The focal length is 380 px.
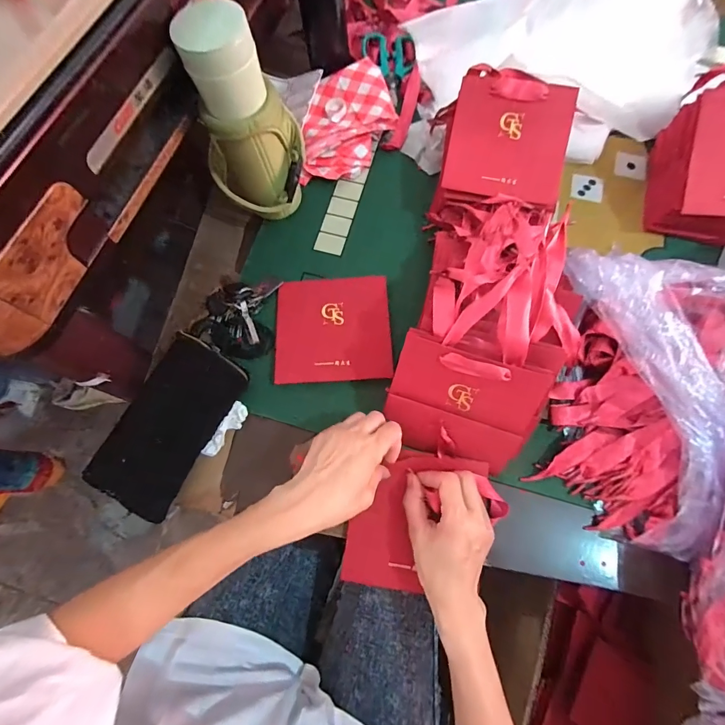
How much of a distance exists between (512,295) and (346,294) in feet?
0.71

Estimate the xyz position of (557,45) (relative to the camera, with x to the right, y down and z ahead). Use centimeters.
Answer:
(27.9, -45.3, 54.3)

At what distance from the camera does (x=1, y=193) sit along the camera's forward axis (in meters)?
0.26

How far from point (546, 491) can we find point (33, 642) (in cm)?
45.8

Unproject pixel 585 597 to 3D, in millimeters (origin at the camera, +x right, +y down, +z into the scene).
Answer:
(410, 431, 697)

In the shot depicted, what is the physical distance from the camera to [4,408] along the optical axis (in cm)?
95.0

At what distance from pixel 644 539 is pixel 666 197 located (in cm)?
42.1

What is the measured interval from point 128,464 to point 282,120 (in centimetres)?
41.5

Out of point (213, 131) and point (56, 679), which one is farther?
point (213, 131)

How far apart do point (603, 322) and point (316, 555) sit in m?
0.44

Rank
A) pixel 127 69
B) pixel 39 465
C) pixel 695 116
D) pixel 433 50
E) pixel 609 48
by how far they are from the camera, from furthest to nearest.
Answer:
pixel 39 465
pixel 433 50
pixel 609 48
pixel 695 116
pixel 127 69

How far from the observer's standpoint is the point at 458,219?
485mm

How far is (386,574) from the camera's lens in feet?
1.30

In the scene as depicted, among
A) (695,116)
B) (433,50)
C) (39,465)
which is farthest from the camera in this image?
(39,465)

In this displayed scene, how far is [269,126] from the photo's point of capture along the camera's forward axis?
408 millimetres

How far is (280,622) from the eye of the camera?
468mm

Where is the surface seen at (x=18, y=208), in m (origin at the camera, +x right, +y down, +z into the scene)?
(-0.245, -0.110, 0.271)

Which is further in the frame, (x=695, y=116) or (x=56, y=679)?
(x=695, y=116)

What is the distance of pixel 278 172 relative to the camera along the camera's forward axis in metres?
0.46

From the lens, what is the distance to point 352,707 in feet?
1.28

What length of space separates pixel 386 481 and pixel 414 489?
0.03 metres

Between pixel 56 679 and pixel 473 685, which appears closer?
pixel 56 679

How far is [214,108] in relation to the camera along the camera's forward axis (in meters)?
0.38
